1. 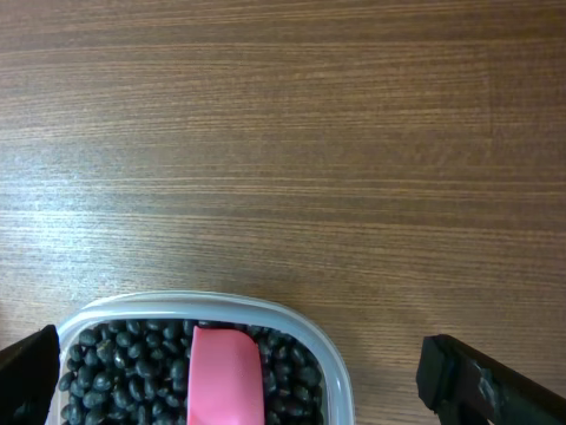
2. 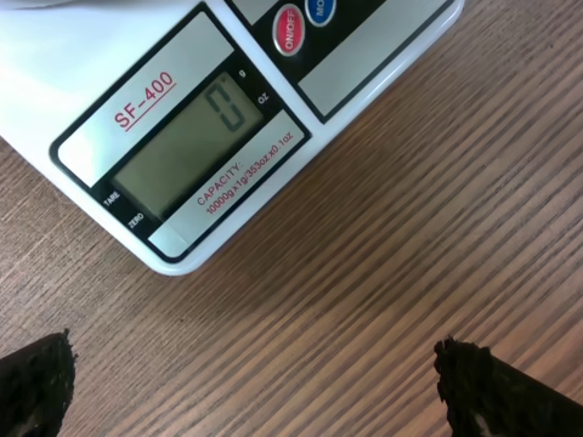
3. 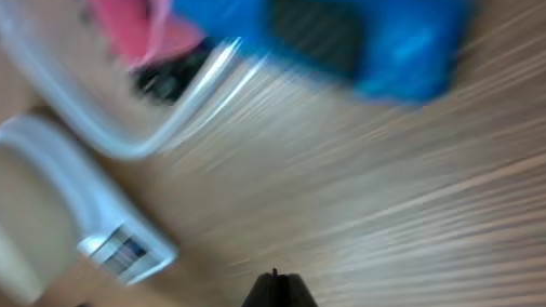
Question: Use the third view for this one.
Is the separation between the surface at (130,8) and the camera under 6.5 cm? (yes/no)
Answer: No.

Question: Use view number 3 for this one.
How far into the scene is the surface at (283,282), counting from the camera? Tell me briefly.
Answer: 8.6 cm, roughly.

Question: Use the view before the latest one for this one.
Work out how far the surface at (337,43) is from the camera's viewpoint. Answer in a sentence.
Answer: The depth is 13.5 cm.

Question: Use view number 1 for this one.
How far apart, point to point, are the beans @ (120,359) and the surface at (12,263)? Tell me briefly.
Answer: ~15.7 cm

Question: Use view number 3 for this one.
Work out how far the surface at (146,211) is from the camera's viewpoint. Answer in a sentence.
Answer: It's roughly 35.3 cm from the lens.

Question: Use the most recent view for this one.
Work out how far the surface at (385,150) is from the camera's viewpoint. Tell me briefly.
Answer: Close to 17.9 cm.

